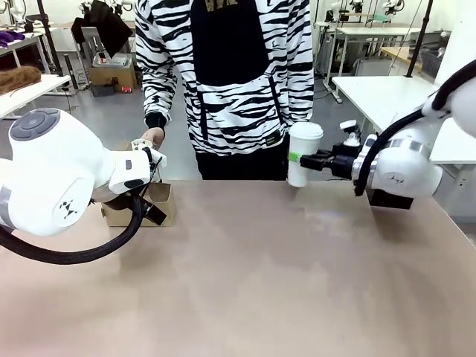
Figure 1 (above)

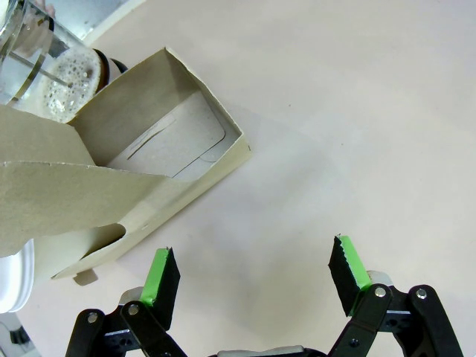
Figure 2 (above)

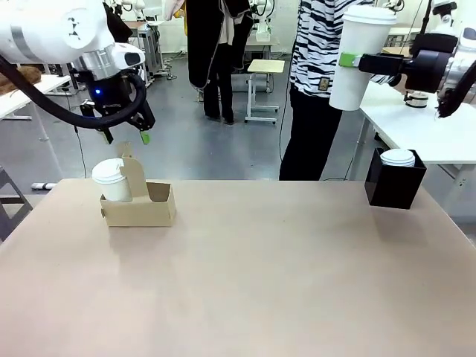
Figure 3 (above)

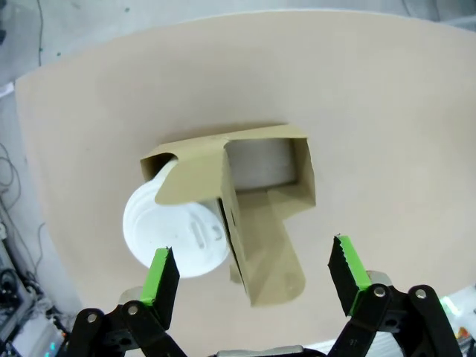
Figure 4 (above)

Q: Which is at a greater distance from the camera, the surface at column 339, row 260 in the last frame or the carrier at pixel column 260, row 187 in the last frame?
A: The carrier at pixel column 260, row 187 in the last frame.
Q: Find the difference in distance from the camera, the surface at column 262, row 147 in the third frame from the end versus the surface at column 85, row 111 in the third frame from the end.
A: By about 6.9 centimetres.
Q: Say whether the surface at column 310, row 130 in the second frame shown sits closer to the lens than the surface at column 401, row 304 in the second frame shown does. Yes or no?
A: No
